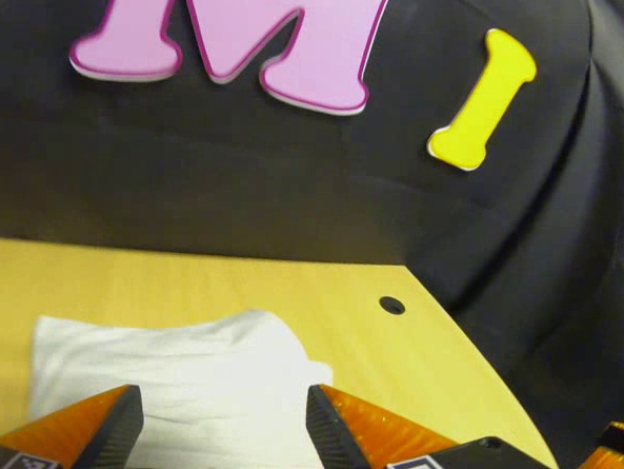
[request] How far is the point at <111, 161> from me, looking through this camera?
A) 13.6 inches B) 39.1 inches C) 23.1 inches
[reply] A)
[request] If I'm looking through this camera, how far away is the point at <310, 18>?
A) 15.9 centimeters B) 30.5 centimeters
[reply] B)
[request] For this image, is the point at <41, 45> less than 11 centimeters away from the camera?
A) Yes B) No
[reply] B)
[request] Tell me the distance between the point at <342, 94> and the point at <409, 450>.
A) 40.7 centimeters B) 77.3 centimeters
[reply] A)
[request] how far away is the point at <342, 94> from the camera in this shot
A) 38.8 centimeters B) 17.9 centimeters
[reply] A)
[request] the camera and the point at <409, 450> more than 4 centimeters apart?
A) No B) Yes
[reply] B)
